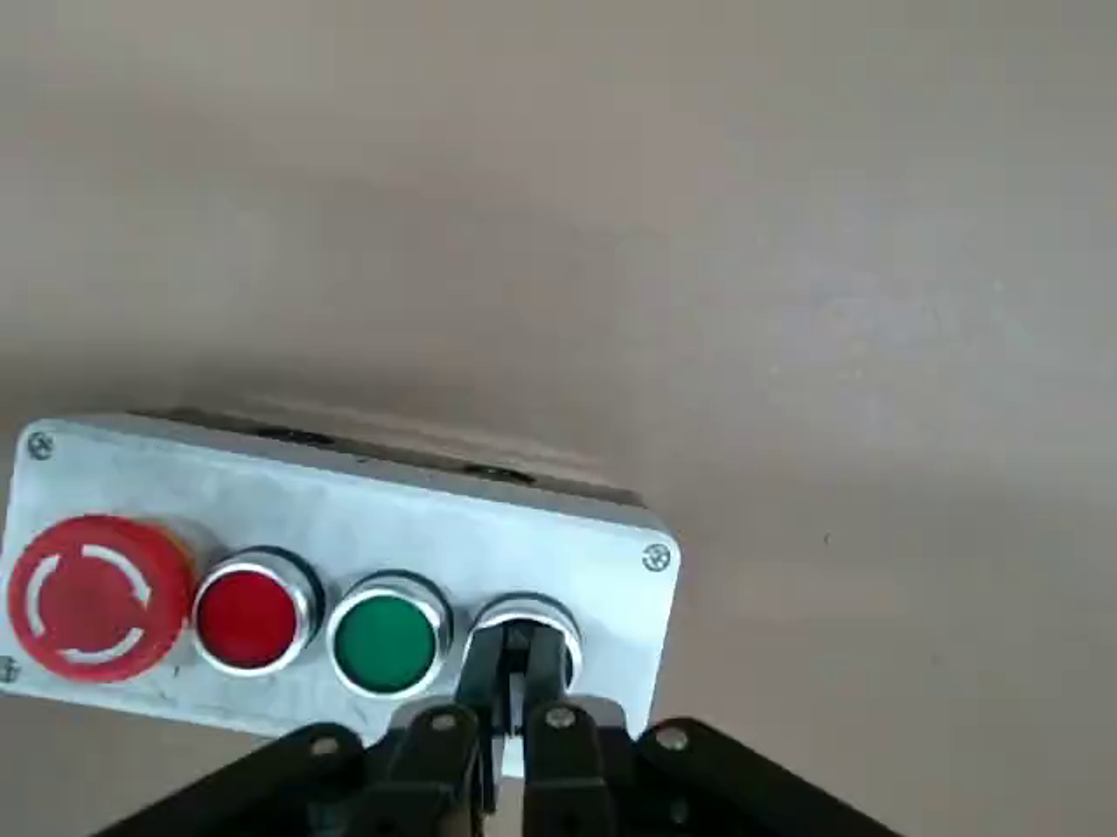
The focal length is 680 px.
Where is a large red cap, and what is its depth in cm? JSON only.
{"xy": [98, 588], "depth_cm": 14.8}
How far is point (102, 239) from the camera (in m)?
0.225
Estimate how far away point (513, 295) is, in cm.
22.9
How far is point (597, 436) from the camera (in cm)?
23.4
